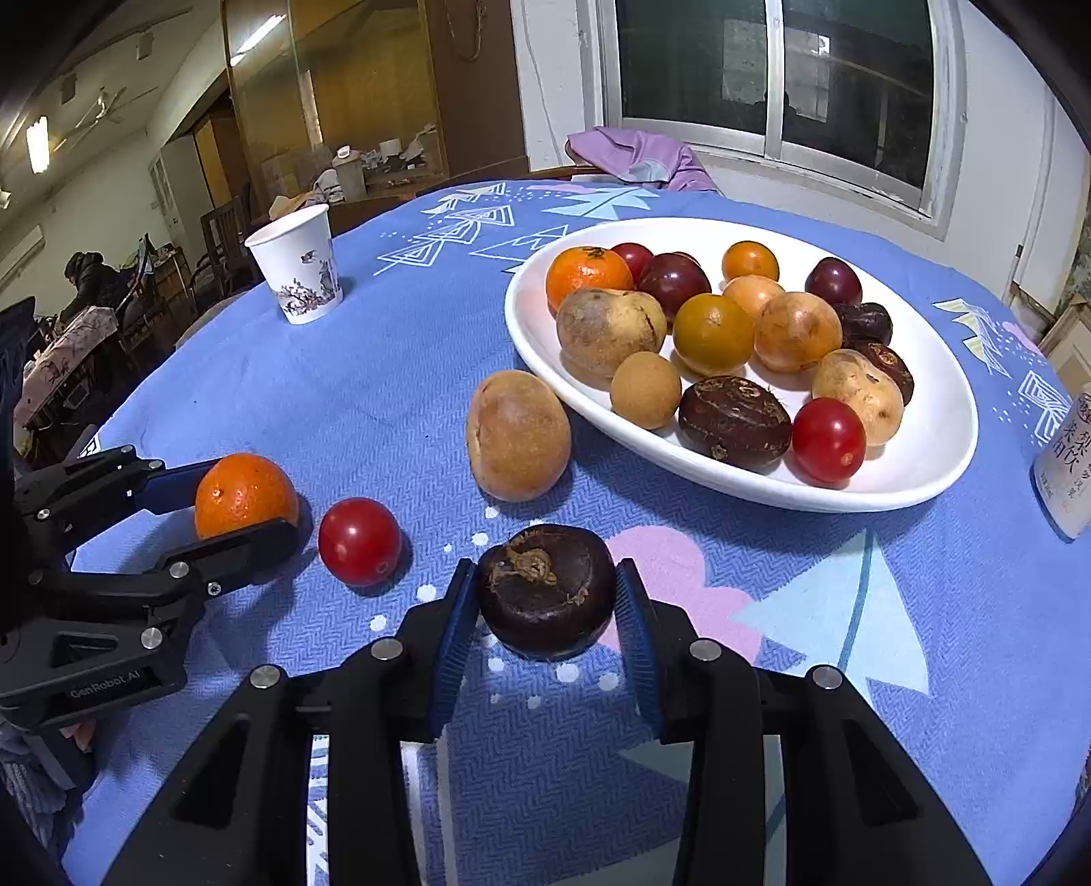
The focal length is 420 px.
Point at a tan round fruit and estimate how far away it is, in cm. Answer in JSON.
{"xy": [517, 436], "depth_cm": 12.6}
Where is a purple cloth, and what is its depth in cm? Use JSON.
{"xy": [634, 161], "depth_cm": 83.1}
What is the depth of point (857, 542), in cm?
12.9
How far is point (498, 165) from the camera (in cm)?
106.8
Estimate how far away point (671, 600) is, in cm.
12.5
